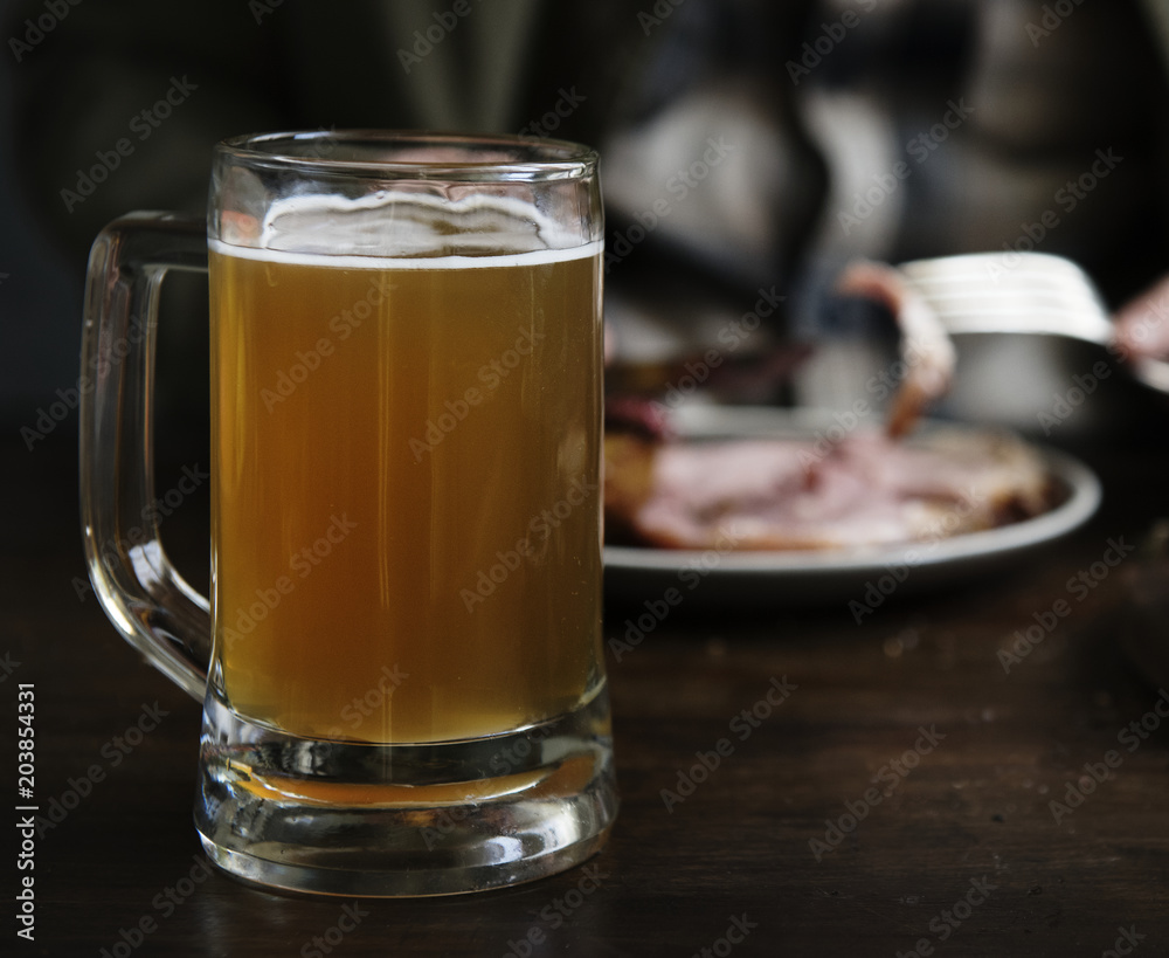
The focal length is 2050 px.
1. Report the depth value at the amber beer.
42.9 centimetres
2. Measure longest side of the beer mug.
16.1 centimetres
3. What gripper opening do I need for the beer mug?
10.8 centimetres
